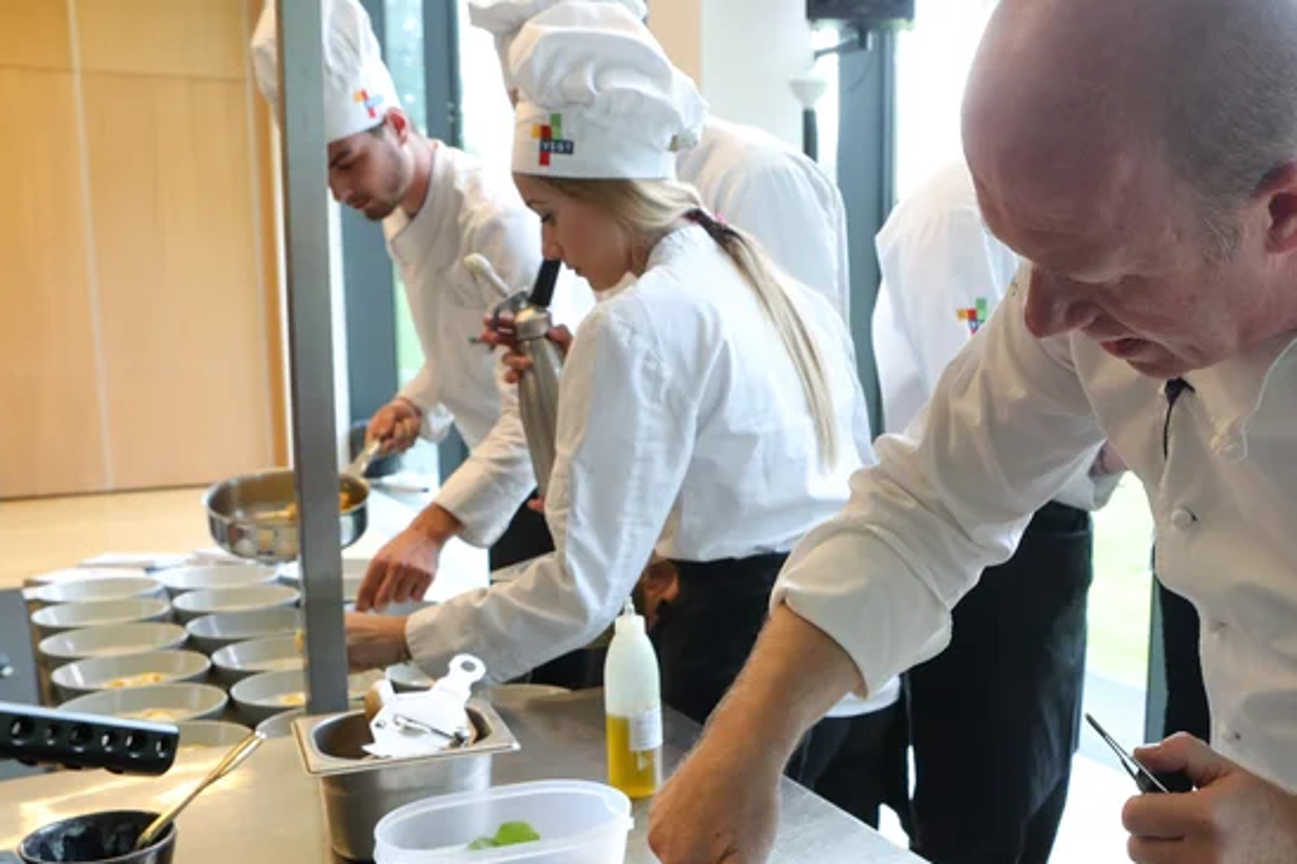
Nearer to camera: the spot at pixel (704, 387), or the white squeeze bottle? Answer: white squeeze bottle
Looking at this photo, what's the depth of the spot at pixel (1241, 413) (metres)? Leave out the unit. Answer: 1.5
What's the range from the camera to the spot at pixel (715, 536) (metres)? Leave out the unit. Answer: 2.2
How long would a straight line from the white squeeze bottle near (633, 711) to the spot at pixel (640, 95) be (metres)? Leave out the unit. Answer: 0.7
